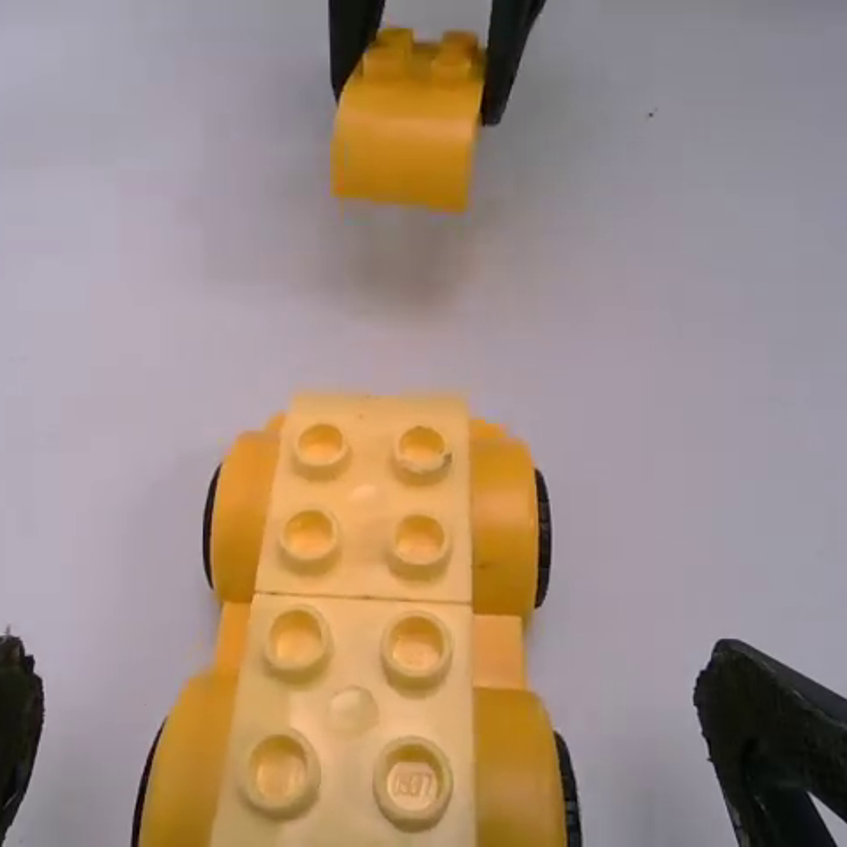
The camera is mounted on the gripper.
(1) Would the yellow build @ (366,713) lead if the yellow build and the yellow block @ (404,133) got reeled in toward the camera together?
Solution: Yes.
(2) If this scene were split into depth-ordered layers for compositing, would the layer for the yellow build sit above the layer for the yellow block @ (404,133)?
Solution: Yes.
